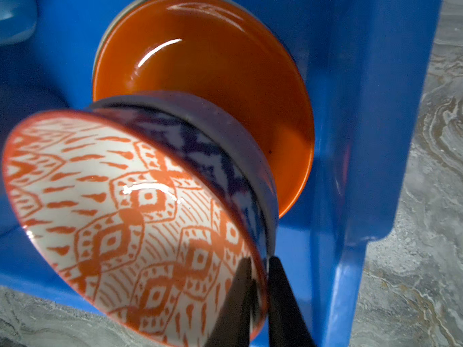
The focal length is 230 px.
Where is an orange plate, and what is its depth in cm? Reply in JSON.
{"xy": [183, 41], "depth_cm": 13.2}
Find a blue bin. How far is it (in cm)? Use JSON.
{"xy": [380, 18], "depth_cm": 7.1}
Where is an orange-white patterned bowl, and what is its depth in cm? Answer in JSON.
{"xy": [140, 229], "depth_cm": 13.3}
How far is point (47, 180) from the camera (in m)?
0.11
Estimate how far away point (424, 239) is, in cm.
18.3
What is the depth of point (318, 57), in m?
0.16
